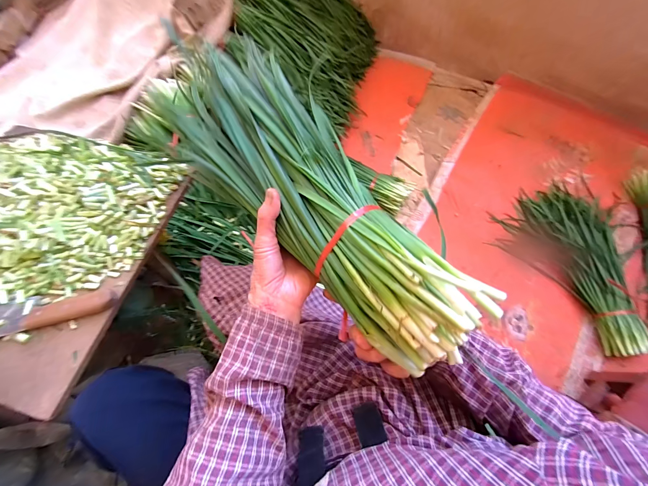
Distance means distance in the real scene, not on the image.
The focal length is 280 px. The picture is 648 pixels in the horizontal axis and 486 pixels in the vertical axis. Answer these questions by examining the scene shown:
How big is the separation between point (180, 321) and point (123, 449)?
16.76 inches

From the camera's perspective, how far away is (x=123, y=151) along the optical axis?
0.556m

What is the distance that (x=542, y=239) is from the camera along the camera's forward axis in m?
0.934

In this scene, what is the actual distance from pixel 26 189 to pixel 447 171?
110.0 centimetres

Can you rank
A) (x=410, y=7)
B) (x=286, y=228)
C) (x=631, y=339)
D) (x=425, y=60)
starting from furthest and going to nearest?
1. (x=425, y=60)
2. (x=410, y=7)
3. (x=631, y=339)
4. (x=286, y=228)

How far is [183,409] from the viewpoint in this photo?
1.411 ft

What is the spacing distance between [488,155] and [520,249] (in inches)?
15.75

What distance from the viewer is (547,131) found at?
46.20 inches

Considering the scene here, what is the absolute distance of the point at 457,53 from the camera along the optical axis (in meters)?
1.247

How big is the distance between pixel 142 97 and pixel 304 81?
0.488 m

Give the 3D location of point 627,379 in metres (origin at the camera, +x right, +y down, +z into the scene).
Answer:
(0.715, 0.321, 0.668)

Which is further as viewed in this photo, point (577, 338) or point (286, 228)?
point (577, 338)

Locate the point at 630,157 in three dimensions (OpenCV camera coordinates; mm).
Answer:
(1285, -359, 1190)

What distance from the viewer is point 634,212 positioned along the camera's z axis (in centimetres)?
107.3

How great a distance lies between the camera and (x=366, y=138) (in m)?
1.092

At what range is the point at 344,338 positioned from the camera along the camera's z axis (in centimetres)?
28.2

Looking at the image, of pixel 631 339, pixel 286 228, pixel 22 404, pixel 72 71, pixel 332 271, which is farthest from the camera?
pixel 72 71

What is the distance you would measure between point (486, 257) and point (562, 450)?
0.832m

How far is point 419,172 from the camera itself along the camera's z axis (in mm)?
1043

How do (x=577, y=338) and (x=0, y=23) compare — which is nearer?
(x=577, y=338)

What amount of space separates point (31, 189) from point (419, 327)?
0.651 m

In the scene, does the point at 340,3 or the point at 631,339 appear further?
the point at 340,3

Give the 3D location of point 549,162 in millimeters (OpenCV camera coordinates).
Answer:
(890, -317, 1120)
